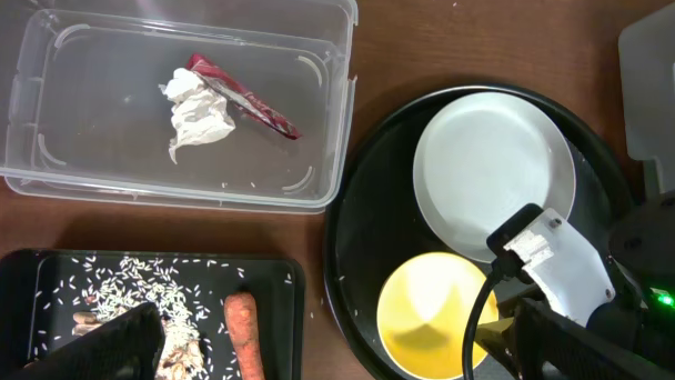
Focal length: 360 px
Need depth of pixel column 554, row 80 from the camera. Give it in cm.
43.5
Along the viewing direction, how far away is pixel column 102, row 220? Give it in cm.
36.1
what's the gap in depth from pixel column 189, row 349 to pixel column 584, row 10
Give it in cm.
10.0
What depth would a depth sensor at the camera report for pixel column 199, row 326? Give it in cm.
35.7
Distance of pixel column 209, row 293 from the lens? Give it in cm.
36.1
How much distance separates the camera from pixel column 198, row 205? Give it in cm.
37.1
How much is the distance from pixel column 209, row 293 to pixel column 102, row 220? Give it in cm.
13.0
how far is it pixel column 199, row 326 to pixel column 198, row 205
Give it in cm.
12.1
